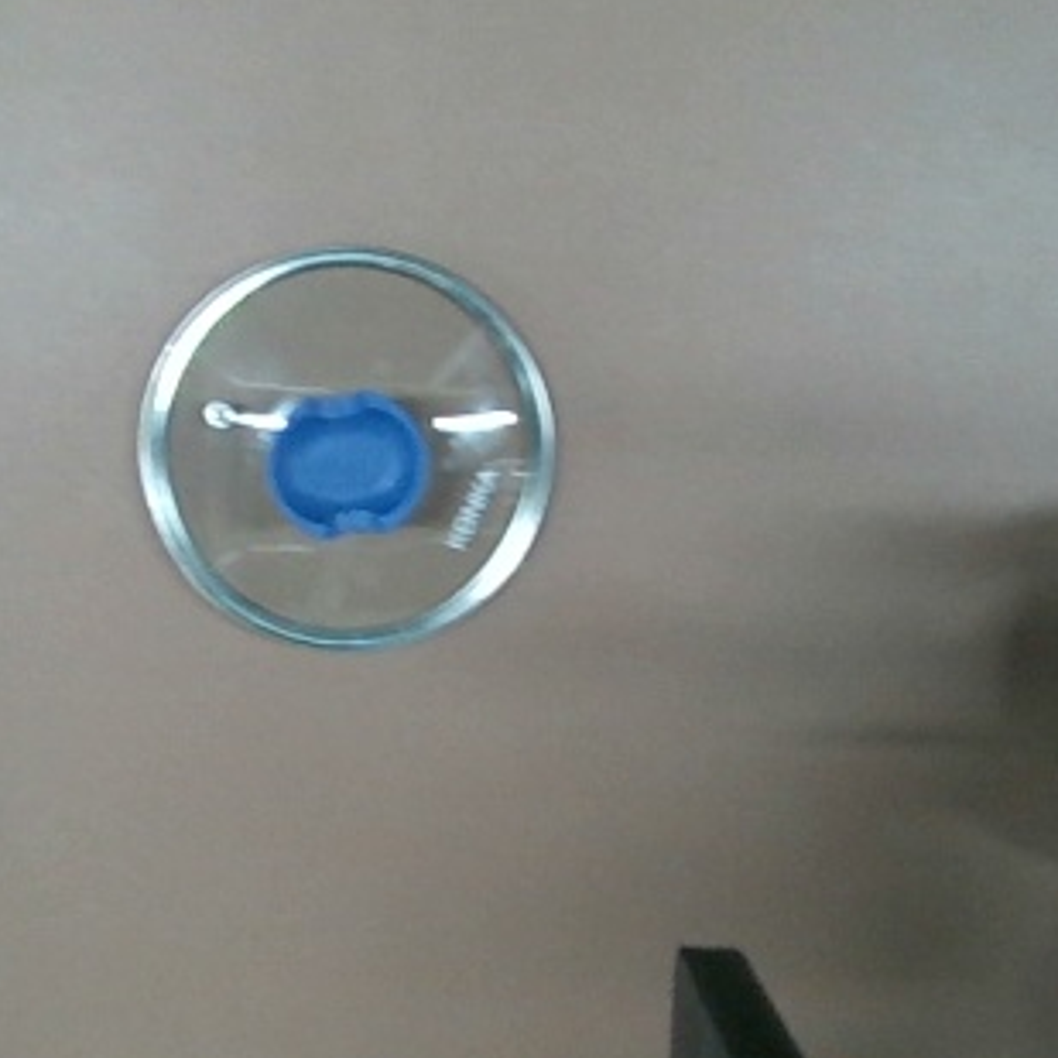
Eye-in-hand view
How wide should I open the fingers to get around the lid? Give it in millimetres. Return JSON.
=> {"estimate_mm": 176}
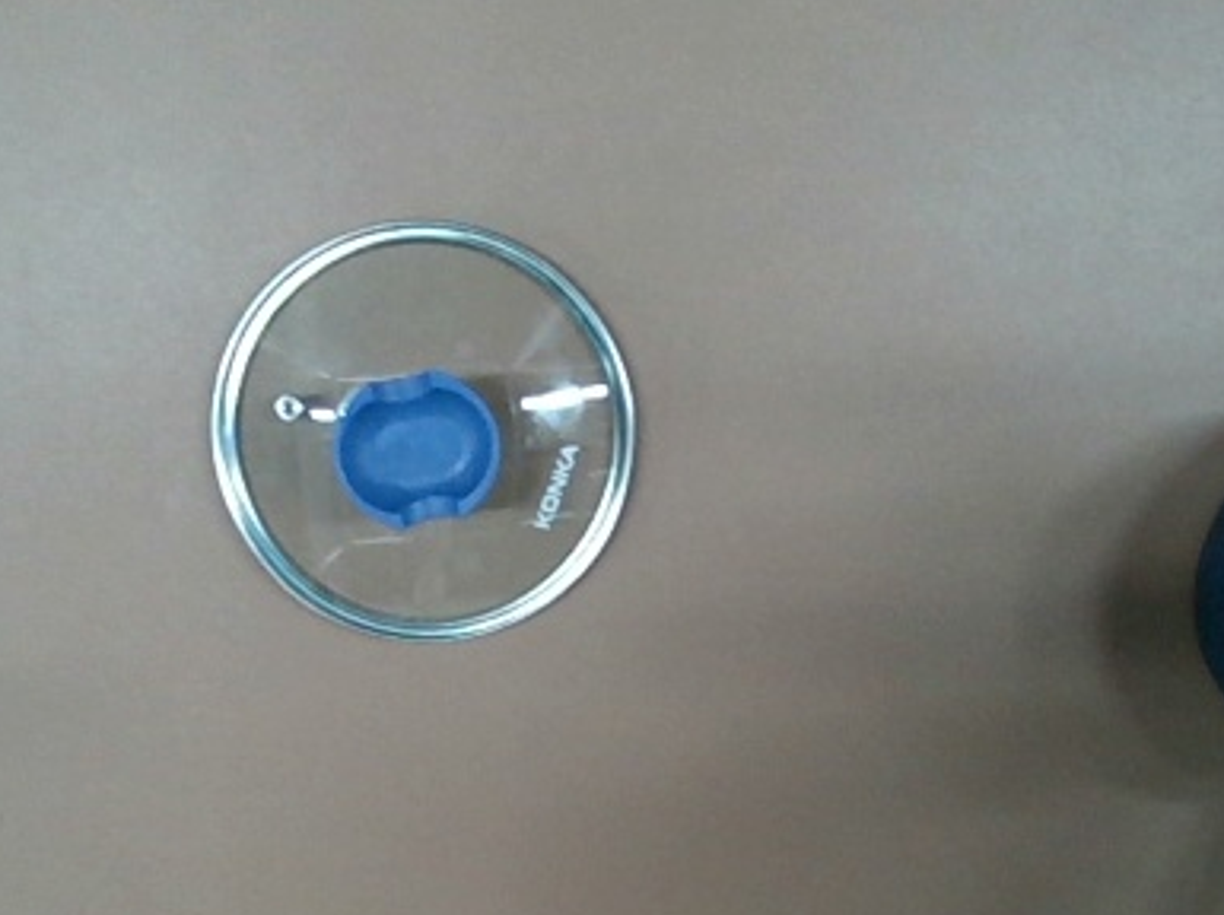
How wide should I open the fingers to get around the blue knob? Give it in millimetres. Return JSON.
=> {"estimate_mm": 61}
